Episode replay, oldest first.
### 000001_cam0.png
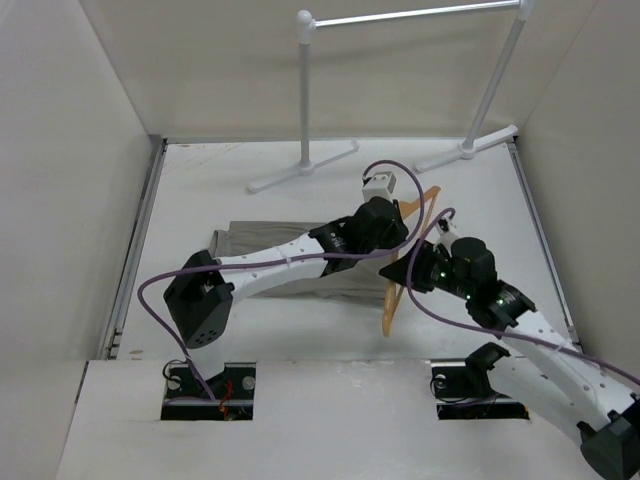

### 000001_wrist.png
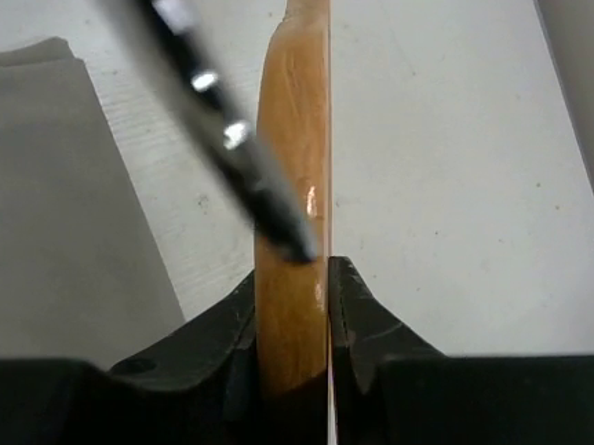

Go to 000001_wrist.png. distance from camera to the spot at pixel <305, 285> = 0.10 metres
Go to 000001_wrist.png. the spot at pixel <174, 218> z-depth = 0.32 metres
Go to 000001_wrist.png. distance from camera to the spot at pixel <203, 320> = 0.10 metres
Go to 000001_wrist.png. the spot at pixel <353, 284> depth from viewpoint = 0.12 metres
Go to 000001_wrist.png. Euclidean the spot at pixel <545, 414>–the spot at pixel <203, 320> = 0.07 metres
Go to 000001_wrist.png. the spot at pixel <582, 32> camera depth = 0.50 metres
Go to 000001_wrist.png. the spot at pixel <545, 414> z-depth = 0.03 metres
